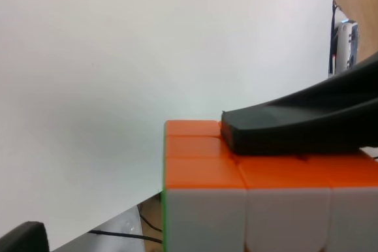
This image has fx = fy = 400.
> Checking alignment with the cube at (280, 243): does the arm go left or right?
right
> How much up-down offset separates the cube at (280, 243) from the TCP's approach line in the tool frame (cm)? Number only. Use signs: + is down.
-2.0
